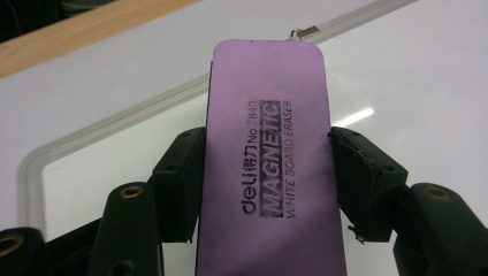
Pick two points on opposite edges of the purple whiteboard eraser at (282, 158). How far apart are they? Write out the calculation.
True size ≈ 4.4 cm
Endpoints: (206, 158), (332, 158)
Size in pixels = 332 - 206 = 126 px
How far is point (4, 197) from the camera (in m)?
0.19
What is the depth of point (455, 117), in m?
0.17
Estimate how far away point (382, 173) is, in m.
0.07
